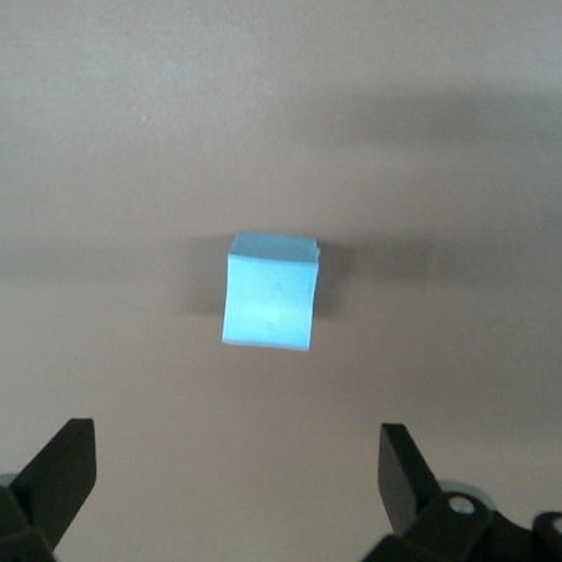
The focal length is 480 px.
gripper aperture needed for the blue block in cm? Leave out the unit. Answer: 5.8
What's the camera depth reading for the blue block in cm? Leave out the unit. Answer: 31.5
